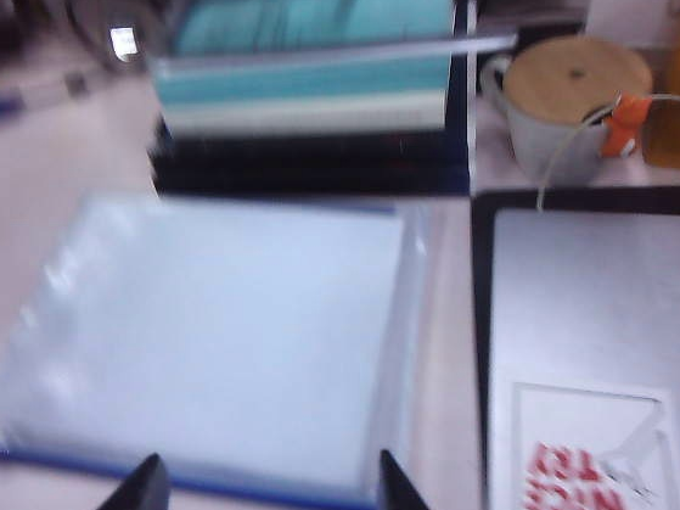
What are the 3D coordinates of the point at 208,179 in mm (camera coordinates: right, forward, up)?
(-120, 501, 69)

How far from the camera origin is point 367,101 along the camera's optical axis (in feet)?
1.487

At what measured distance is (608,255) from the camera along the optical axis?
388 millimetres

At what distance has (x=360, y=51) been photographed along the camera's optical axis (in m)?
0.443

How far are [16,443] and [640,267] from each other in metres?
0.450

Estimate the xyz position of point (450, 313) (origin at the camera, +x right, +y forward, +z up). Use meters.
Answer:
(0.080, 0.403, -0.042)

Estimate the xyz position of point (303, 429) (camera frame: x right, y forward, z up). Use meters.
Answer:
(-0.024, 0.367, -0.115)

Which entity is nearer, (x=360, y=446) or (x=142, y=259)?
(x=360, y=446)

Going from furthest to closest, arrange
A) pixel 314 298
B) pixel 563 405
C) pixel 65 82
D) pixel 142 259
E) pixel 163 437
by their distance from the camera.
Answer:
pixel 65 82 → pixel 142 259 → pixel 314 298 → pixel 163 437 → pixel 563 405

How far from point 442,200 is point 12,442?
37.5 cm

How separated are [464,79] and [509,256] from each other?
17.4cm

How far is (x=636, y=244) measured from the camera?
390mm

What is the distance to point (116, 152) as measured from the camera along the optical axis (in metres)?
0.578

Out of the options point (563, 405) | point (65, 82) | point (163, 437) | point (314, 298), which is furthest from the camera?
point (65, 82)

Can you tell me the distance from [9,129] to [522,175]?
1.860 ft

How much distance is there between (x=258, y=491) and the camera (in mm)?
348

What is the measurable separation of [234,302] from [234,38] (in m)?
0.236

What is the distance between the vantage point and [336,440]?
0.360m

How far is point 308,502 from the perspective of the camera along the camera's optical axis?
1.110 feet

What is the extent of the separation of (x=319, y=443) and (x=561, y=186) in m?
0.280

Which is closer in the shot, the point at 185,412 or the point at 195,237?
the point at 185,412

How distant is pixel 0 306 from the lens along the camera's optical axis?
1.561ft

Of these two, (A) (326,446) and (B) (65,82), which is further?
(B) (65,82)
